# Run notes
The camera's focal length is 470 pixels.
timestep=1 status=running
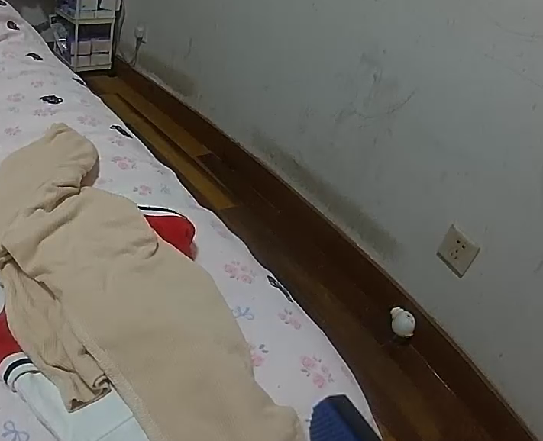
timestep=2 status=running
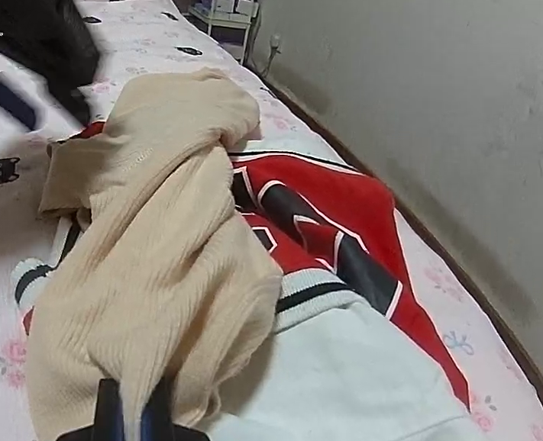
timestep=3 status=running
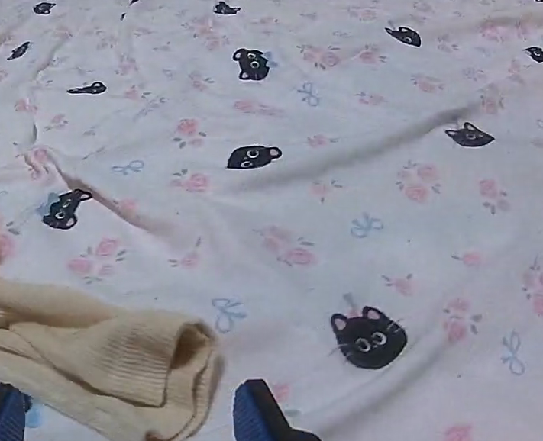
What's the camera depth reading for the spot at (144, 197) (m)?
approximately 0.225m
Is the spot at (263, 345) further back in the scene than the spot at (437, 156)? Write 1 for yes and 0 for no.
0
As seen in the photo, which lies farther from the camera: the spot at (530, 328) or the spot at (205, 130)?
the spot at (205, 130)
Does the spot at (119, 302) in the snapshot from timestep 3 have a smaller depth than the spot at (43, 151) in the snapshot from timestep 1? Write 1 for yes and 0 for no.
1
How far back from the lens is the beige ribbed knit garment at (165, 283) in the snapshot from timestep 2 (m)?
approximately 0.139m
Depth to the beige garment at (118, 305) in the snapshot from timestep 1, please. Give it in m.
approximately 0.293m
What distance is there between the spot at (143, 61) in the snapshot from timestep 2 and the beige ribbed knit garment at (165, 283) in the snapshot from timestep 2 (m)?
approximately 0.372m
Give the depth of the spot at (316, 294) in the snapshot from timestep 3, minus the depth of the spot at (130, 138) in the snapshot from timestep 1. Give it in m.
-0.380m
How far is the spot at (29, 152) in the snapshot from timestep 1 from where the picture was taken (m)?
approximately 0.432m
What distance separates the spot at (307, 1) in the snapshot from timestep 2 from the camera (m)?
approximately 1.597m
